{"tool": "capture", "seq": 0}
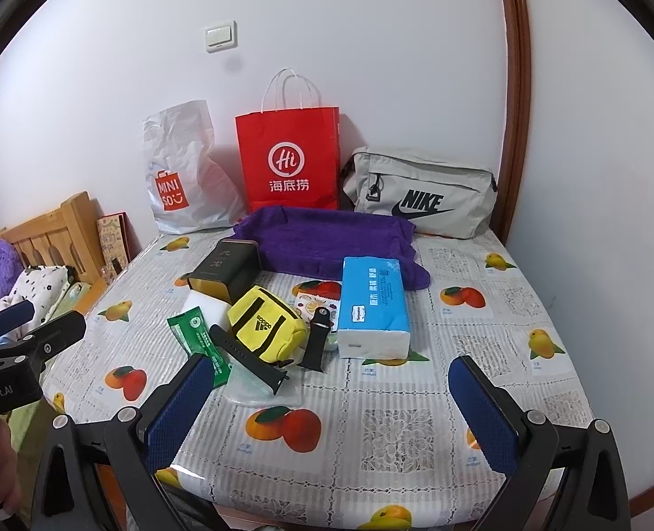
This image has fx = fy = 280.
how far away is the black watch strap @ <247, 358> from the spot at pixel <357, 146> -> The distance is about 0.601 metres.
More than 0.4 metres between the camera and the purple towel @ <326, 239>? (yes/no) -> yes
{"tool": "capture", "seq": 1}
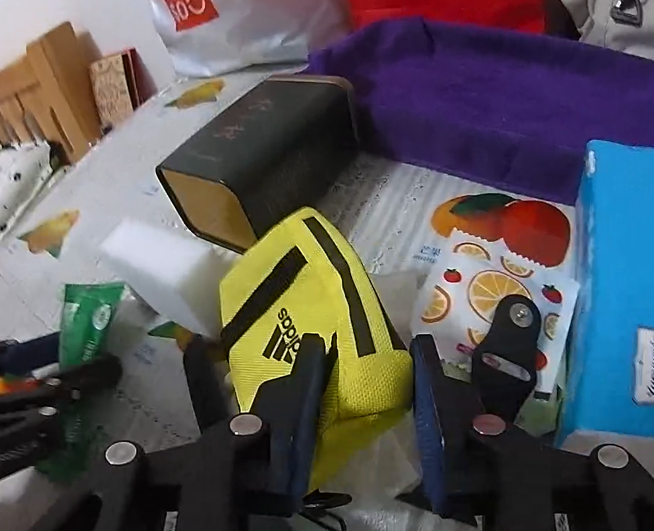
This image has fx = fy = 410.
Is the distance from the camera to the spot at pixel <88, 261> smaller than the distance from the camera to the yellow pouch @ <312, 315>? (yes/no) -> no
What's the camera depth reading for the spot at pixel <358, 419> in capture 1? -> About 0.109 metres from the camera.
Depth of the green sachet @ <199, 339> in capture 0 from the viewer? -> It's about 0.338 metres away.
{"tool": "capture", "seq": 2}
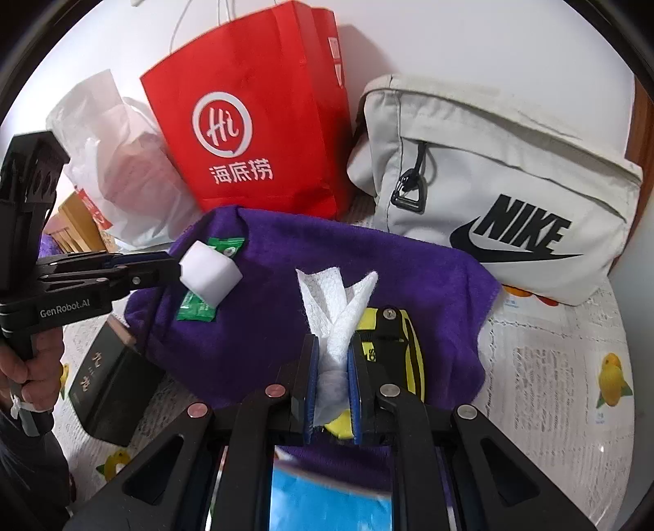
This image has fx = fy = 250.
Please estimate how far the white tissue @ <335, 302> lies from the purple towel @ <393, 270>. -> Close to 0.130 metres.
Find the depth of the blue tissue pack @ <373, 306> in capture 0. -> The blue tissue pack @ <373, 306> in capture 0 sits about 0.336 metres away.
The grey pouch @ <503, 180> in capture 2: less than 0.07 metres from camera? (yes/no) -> no
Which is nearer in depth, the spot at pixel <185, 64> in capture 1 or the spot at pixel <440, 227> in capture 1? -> The nearer one is the spot at pixel <440, 227> in capture 1.
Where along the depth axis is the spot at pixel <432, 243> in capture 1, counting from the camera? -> 0.229 metres from the camera.
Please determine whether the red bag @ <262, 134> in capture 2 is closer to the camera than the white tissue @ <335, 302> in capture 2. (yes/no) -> no
